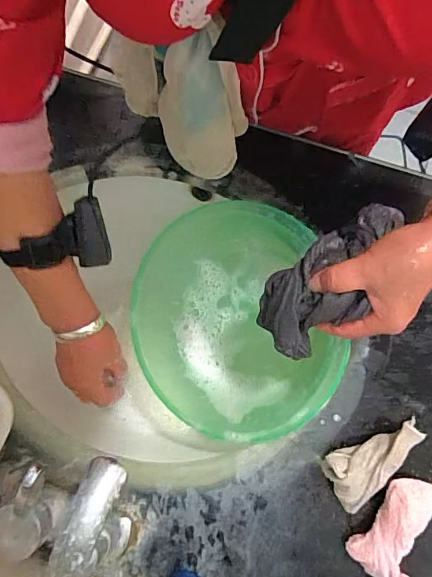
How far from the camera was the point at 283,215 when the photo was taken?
0.421 m

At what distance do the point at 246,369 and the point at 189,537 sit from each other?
0.187 metres

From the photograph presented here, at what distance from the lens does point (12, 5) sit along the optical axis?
256 millimetres

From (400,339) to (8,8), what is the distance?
17.57 inches

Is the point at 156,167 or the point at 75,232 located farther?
the point at 156,167

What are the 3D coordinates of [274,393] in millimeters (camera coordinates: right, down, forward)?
(68, 122, 500)

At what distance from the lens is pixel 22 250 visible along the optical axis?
1.332ft

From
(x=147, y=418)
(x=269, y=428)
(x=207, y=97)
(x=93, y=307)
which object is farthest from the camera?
(x=147, y=418)

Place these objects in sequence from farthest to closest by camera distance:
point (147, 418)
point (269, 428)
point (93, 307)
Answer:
point (147, 418), point (93, 307), point (269, 428)

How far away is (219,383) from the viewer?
1.730ft

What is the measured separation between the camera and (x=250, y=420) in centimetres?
45.5

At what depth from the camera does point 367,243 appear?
0.365 m

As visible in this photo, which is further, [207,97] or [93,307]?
[93,307]

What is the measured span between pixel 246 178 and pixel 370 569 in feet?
1.400

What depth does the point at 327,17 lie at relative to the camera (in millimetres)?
267

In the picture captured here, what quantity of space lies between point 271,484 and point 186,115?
0.374 m

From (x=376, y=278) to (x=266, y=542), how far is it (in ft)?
0.958

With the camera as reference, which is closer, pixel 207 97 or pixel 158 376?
pixel 207 97

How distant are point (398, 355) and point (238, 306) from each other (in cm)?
18.7

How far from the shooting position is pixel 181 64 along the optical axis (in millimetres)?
344

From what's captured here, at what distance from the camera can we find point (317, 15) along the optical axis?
269 mm

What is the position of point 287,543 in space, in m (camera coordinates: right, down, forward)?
(0.072, 0.258, 0.434)

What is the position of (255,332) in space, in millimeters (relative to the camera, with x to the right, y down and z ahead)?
(48, 52, 515)
